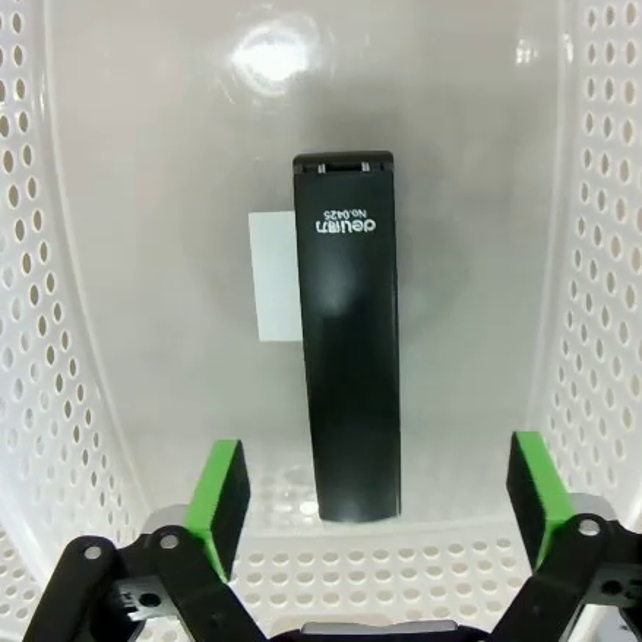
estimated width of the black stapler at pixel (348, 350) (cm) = 3
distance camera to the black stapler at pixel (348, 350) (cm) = 15
